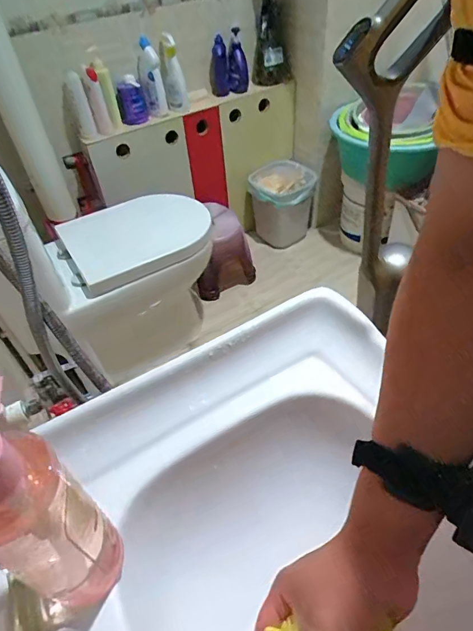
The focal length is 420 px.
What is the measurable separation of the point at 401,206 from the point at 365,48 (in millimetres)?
1090

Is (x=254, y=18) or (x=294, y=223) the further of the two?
(x=294, y=223)

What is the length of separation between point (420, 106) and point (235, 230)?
0.753 m

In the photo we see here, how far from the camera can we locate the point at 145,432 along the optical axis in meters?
0.434

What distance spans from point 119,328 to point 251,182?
35.82 inches

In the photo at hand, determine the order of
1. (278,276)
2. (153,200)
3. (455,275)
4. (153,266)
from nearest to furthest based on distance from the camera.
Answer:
(455,275)
(153,266)
(153,200)
(278,276)

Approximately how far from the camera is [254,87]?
1.610m

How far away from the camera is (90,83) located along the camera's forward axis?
48.31 inches

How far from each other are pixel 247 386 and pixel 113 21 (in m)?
1.254

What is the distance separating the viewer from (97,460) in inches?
16.25

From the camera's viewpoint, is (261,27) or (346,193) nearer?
(261,27)

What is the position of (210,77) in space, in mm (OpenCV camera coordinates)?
(-103, -926, 1637)

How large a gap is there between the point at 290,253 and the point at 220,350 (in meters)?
1.538

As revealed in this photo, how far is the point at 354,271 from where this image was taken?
6.549ft

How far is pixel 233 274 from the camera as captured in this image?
5.917 feet

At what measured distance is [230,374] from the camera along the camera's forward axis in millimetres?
471

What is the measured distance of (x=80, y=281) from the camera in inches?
47.85

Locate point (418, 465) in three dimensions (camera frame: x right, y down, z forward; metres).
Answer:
(0.132, 0.109, 0.304)

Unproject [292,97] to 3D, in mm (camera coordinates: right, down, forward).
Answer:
(229, -896, 1735)

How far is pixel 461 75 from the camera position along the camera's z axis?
25.4cm

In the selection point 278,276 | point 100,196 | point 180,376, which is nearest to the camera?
point 180,376

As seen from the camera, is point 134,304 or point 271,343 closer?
point 271,343

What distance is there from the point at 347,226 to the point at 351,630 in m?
1.645
